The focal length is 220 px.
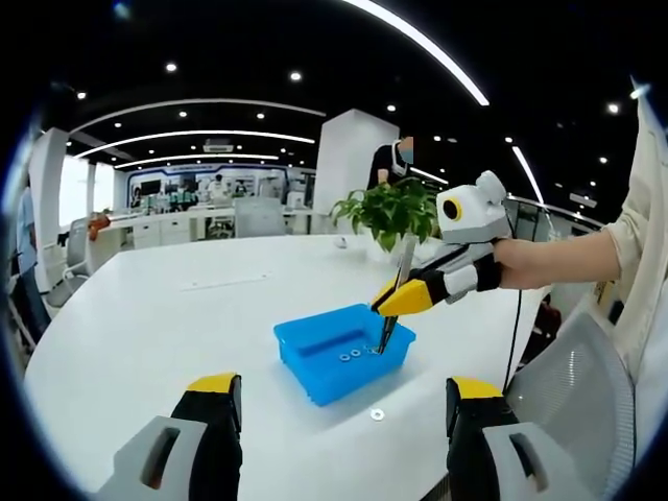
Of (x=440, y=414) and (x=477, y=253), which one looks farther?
(x=440, y=414)

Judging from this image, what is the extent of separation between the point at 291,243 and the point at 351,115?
9.337 feet

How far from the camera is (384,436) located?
0.186 m

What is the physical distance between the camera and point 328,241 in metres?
1.123

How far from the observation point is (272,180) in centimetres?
467.5

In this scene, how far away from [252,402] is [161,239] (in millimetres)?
2525

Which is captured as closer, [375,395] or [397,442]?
[397,442]

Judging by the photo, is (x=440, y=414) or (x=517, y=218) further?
(x=517, y=218)

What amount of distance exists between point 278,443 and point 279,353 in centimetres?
15.2

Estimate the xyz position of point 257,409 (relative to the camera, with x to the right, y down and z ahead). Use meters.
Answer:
(-0.101, 0.157, 0.201)

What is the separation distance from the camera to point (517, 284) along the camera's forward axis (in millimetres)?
205

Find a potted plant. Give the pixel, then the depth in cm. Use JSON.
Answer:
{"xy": [392, 208], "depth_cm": 67.5}

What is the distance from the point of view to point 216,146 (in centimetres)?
394.6

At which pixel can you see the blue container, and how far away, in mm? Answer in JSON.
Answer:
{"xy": [313, 356], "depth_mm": 306}

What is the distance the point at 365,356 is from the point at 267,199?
1.694m

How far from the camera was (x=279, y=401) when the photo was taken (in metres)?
0.220

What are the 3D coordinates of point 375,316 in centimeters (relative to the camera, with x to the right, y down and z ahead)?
(4.7, 7.4, 35.4)

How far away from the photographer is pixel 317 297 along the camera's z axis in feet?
1.637

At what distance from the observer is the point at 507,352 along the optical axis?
1.086 ft
